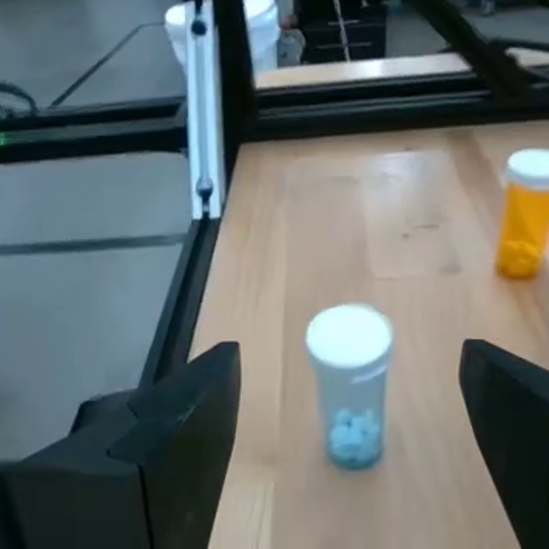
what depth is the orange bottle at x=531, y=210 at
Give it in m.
The camera is 0.228 m from the orange bottle at x=531, y=210.
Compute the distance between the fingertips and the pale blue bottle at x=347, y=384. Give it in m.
0.046 m.
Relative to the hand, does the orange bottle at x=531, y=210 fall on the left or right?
Easy: right.
